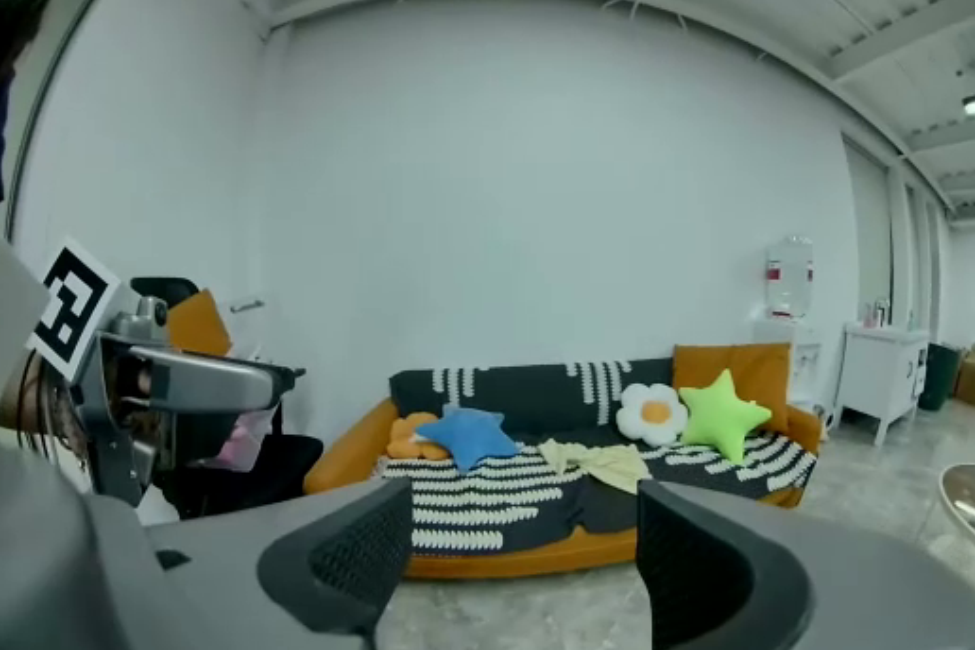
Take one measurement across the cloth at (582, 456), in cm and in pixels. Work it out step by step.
Real size ≈ 39.1 cm
Opposite edges: (541, 445), (651, 475)
Size in the image = √((651 − 541)² + (475 − 445)²) = 114 px
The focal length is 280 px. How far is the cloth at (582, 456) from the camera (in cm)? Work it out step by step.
Distance = focal length × real size / size in the image = 280 × 39.1 / 114 = 96.0 cm
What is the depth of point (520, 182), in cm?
116.1
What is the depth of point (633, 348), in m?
1.311
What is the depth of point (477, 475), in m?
0.876
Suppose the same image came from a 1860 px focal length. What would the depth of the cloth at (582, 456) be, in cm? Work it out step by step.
Distance = focal length × real size / size in the image = 1860 × 39.1 / 114 = 637.9 cm
